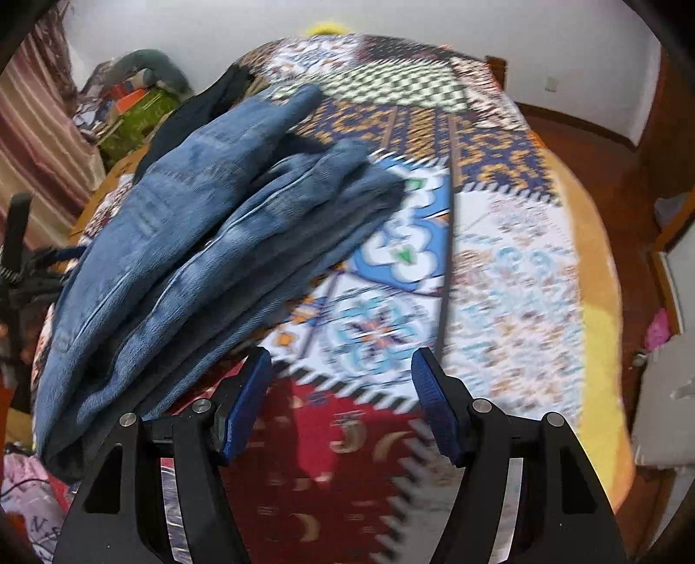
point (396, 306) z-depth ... 155mm
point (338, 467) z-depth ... 103mm
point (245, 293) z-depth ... 141mm
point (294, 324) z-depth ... 153mm
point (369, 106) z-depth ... 279mm
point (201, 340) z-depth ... 130mm
